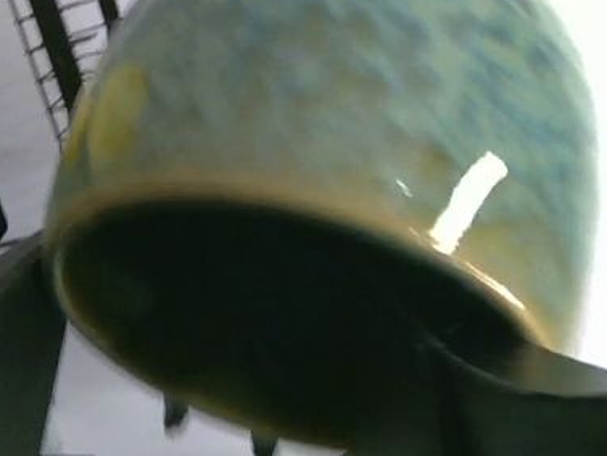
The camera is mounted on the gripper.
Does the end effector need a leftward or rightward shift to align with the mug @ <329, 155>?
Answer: Right
